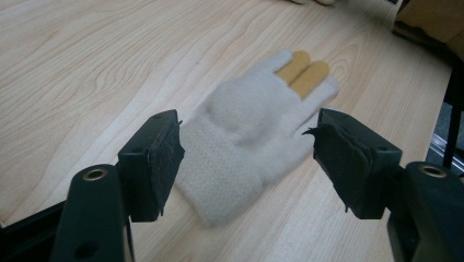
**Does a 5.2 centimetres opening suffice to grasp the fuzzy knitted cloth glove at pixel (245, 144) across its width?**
no

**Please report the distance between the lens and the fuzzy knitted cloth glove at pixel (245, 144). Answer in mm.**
188 millimetres

